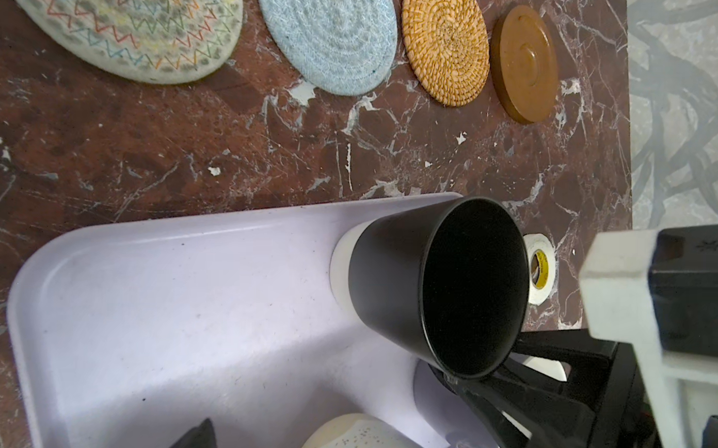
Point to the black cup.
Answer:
[466, 283]

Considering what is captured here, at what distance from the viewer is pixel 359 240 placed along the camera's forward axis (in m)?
0.219

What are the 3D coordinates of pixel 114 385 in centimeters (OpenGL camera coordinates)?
(-12.2, -7.6, -17.4)

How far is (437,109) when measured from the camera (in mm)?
309

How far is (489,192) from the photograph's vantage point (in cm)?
34.7

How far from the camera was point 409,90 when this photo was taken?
292mm

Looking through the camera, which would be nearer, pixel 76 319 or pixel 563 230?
pixel 76 319

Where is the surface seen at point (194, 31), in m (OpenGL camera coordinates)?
(-0.088, 0.097, -0.198)

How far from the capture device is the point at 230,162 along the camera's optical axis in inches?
8.38

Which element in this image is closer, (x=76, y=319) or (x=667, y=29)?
(x=76, y=319)

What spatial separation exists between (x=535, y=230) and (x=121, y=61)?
0.392 metres

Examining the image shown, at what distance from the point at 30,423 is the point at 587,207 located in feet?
1.832

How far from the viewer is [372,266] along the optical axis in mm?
195

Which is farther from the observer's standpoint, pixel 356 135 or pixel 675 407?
pixel 356 135

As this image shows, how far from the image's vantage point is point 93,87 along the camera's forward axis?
17.9 centimetres

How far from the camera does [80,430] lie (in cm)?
16.6

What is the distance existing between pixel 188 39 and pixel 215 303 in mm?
136

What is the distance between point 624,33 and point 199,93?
62.5 centimetres
